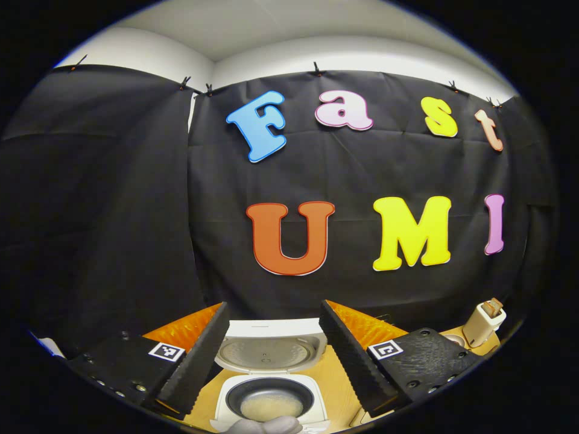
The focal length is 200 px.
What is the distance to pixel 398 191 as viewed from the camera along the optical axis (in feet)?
1.900

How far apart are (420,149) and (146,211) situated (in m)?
1.010

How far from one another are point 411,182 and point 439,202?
138 millimetres

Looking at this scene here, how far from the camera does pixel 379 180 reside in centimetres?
59.4

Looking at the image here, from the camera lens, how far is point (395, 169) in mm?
579

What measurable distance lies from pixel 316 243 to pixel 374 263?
215 millimetres

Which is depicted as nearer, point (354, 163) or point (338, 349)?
point (338, 349)

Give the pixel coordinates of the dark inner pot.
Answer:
[269,399]

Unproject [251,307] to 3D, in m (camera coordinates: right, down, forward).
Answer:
(-0.141, 0.395, 0.657)

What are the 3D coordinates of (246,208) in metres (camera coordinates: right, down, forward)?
(-0.157, -0.036, 0.687)

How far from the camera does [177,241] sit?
0.630 m

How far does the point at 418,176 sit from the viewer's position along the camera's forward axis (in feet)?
1.844

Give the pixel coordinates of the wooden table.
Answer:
(335, 386)

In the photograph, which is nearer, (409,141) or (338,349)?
(338,349)

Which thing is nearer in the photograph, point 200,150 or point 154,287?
point 154,287

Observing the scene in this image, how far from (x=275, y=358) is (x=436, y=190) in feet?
2.485

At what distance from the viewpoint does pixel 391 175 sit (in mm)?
583

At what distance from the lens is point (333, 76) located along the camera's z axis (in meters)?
0.604

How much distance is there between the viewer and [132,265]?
0.463 m
